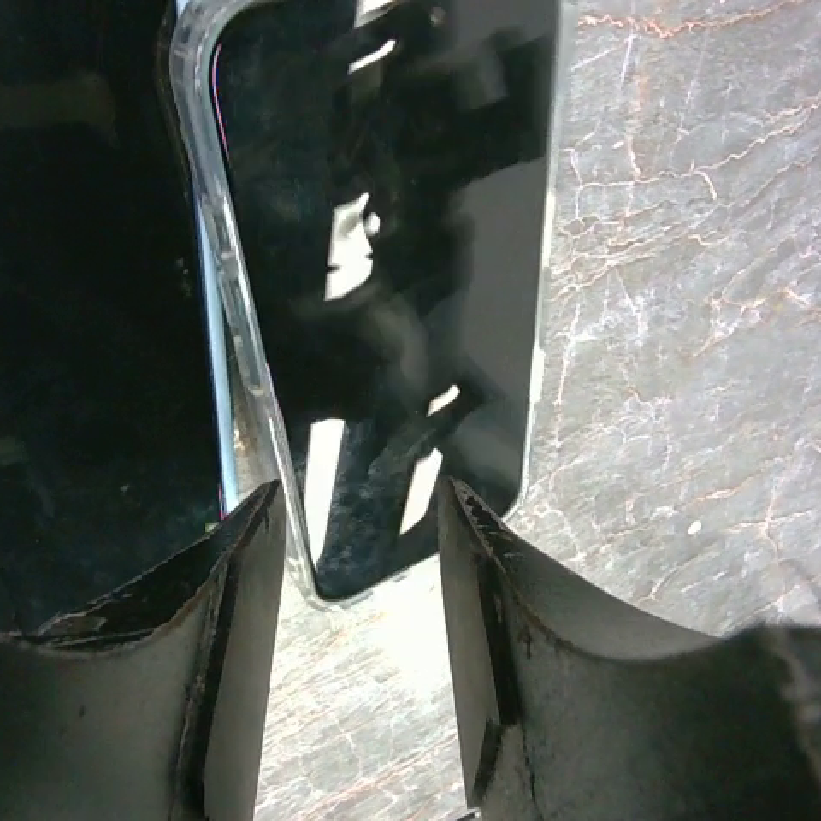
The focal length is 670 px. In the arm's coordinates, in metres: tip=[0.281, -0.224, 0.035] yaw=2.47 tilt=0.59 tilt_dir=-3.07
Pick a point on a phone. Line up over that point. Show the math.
Phone: pixel (23, 440)
Spot straight below the gripper: (330, 459)
Offset right in the image ≈ -0.063 m
Offset up in the image ≈ 0.024 m
Image right, in the arm's axes = (cos(yaw), sin(yaw)) = (cos(2.47), sin(2.47)) = (-0.783, 0.622)
Image up, in the arm's axes = (-sin(yaw), cos(yaw)) = (-0.622, -0.783)
Move = offset right × image right + offset up × image up = -0.063 × (-0.783, 0.622) + 0.024 × (-0.622, -0.783) = (0.034, -0.058) m
Goal = tip + move = (0.281, -0.224) + (0.034, -0.058) = (0.315, -0.282) m
Length of the move = √(0.034² + (-0.058)²) = 0.067 m
Lined up before moving (within 0.02 m)? 0.067 ≥ 0.02, so no
